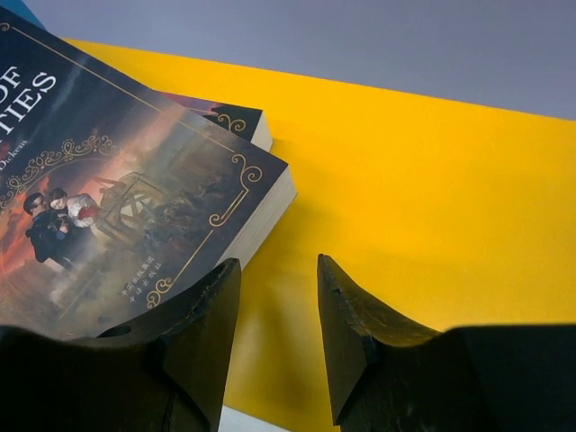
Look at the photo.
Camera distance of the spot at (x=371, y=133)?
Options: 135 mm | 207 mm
207 mm
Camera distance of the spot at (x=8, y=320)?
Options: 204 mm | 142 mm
142 mm
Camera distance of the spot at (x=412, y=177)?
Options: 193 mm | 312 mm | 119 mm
193 mm
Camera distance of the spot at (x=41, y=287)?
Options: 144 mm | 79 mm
144 mm
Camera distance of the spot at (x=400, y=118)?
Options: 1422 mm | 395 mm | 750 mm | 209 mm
209 mm
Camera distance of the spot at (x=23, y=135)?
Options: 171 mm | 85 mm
171 mm
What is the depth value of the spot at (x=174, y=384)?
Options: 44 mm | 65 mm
65 mm
